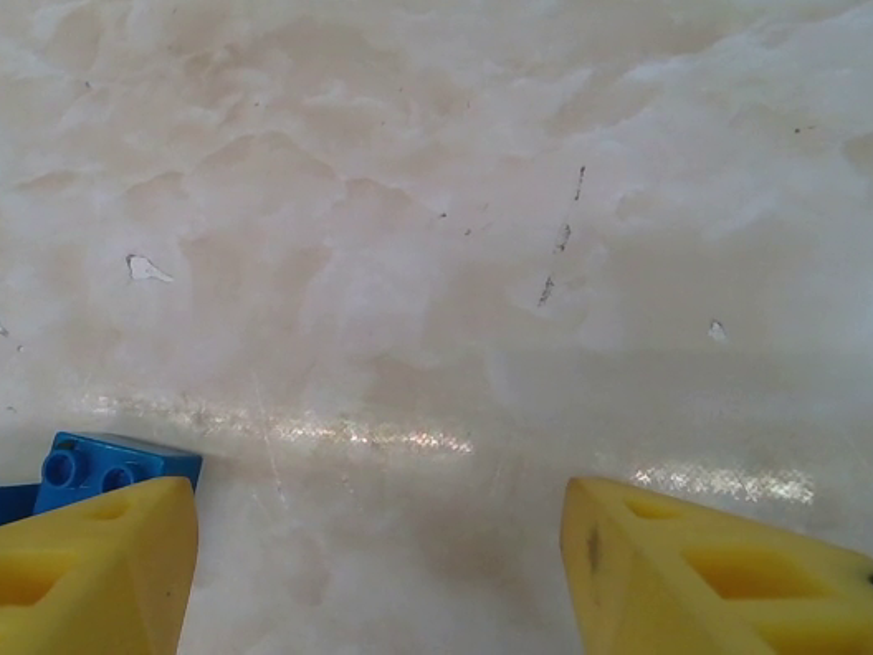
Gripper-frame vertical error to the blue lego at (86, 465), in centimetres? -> Down by 3.8 cm.
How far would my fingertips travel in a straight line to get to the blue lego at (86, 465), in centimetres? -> 9.4 cm.
